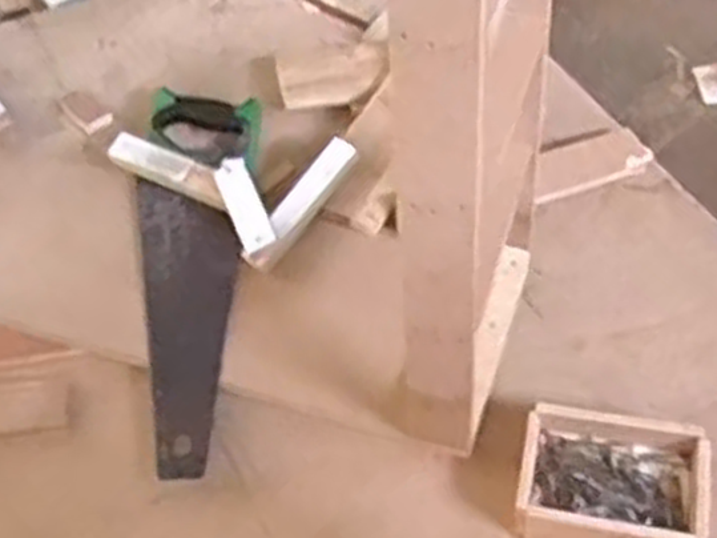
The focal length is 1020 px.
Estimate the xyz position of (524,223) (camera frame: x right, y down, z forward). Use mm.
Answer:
(141, -39, 867)

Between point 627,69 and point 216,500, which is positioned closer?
point 216,500

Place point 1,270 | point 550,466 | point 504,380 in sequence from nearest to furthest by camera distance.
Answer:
1. point 550,466
2. point 504,380
3. point 1,270

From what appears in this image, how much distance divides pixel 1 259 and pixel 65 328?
0.114 metres

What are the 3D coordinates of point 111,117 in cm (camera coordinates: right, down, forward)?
(-25.6, -15.6, 106.0)

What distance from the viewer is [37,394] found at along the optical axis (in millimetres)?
853

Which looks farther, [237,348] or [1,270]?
[1,270]

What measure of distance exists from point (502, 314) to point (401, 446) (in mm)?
141

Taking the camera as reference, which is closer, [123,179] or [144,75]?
[123,179]

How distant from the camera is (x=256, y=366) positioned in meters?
0.846

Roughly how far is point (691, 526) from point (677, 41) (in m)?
1.821

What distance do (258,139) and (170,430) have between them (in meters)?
0.343

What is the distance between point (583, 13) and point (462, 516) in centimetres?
181.3

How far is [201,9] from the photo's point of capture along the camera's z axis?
122.0 centimetres

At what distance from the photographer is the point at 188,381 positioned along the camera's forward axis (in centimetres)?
83.9

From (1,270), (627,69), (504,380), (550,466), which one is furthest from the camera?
(627,69)

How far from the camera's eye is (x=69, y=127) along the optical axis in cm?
108.8

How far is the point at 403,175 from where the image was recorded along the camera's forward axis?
602mm

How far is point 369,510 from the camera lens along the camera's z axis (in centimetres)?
77.2

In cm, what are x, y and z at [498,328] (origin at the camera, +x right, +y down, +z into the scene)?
(11.5, 4.9, 84.6)

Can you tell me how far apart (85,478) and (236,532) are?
13.2 cm

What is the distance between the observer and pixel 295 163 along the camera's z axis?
101.7cm

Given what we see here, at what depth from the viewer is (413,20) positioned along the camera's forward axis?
20.54 inches
